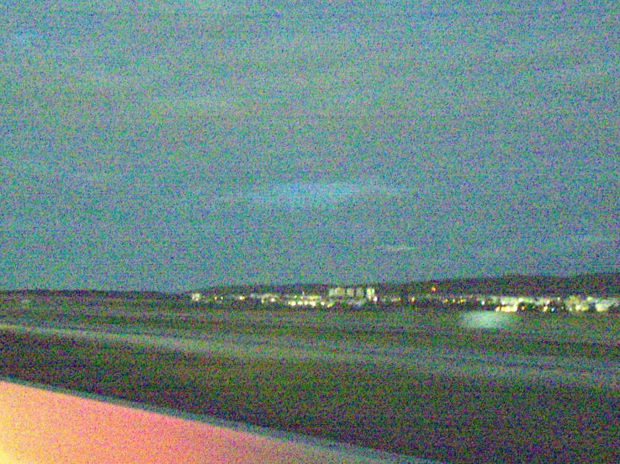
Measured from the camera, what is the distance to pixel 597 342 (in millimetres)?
20310

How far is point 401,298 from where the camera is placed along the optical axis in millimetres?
28554

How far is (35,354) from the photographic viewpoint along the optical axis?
319 inches

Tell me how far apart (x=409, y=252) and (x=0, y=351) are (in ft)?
71.0

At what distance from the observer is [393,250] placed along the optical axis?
29.2 metres

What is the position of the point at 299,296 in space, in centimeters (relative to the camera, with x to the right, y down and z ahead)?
(-7, 43, 441)

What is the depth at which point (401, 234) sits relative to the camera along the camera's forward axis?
28825 millimetres

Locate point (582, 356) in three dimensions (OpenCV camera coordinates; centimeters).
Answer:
(852, 380, 2038)

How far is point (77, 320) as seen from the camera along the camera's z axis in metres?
41.1

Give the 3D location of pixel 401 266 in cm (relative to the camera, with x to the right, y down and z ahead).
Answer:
(396, 147, 2867)

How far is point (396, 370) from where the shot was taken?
47.8 ft

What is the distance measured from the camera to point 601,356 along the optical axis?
65.9 ft

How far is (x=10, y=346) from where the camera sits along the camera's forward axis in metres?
9.56
